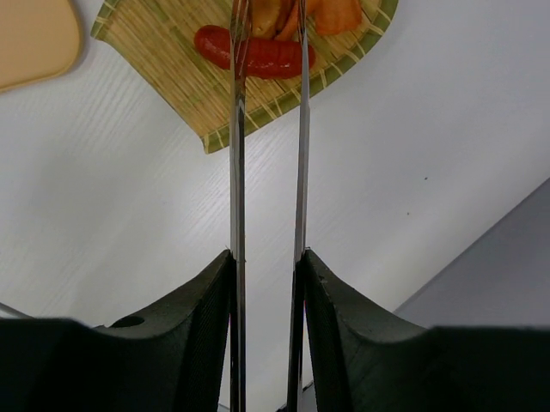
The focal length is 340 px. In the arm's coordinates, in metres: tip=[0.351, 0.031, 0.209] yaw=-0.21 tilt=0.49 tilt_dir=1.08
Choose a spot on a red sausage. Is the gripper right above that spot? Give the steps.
Red sausage: at (273, 59)
Where the gripper would land: (240, 153)
Offset right in the picture ≈ 0.026 m
Offset up in the picture ≈ 0.081 m
Picture right, in the arm's axes = (cos(yaw), sin(yaw)) = (cos(-0.21), sin(-0.21)) = (0.978, -0.208)
Picture up, in the arm's axes = (-sin(yaw), cos(yaw)) = (0.208, 0.978)
Move = offset right · picture right + offset up · picture up = 0.026 · (0.978, -0.208) + 0.081 · (0.208, 0.978) = (0.042, 0.074) m
Target = tip + move = (0.351, 0.031) + (0.042, 0.074) = (0.393, 0.105) m
Length of the move = √(0.042² + 0.074²) = 0.085 m
Lined up (within 0.02 m)? 0.085 ≥ 0.02, so no
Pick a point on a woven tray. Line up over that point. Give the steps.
Woven tray: at (151, 32)
Where the gripper would land: (240, 153)
Offset right in the picture ≈ -0.066 m
Offset up in the picture ≈ 0.100 m
Picture right, in the arm's axes = (cos(yaw), sin(yaw)) = (cos(-0.21), sin(-0.21)) = (0.978, -0.208)
Picture up, in the arm's axes = (-sin(yaw), cos(yaw)) = (0.208, 0.978)
Move = offset right · picture right + offset up · picture up = -0.066 · (0.978, -0.208) + 0.100 · (0.208, 0.978) = (-0.044, 0.112) m
Target = tip + move = (0.351, 0.031) + (-0.044, 0.112) = (0.307, 0.143) m
Length of the move = √((-0.044)² + 0.112²) = 0.120 m
Lined up to begin with (within 0.02 m)? 0.120 ≥ 0.02, so no
